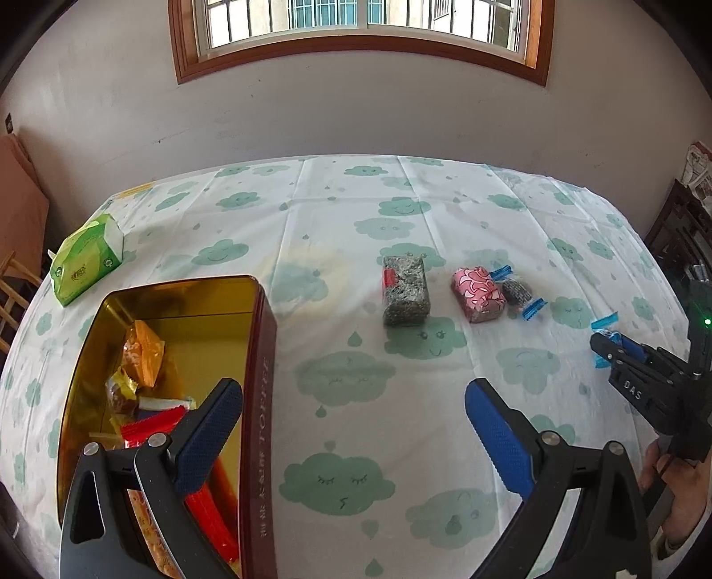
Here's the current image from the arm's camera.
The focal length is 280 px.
Q: How much jaw opening does the speckled grey snack block @ (406, 300) require (mm)?
A: Probably around 35 mm.
Q: the depth at the pink patterned sweet (mm)?
A: 210 mm from the camera.
Q: Q: distance between the pink patterned sweet @ (480, 300) and the speckled grey snack block @ (406, 300) (mm)?
A: About 65 mm.
Q: Depth to the speckled grey snack block @ (406, 300), please. I need it in mm.
A: Estimated at 208 mm.
